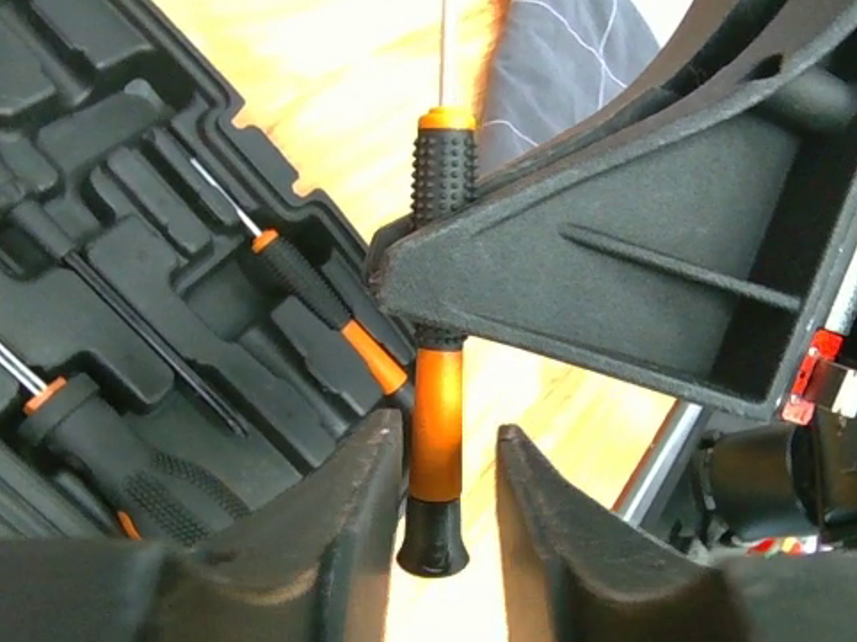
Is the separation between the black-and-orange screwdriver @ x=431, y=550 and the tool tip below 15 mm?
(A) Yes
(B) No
(B) No
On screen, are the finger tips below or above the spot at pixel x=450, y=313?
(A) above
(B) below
(B) below
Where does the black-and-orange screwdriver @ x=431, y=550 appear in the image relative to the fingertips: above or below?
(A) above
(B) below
(B) below
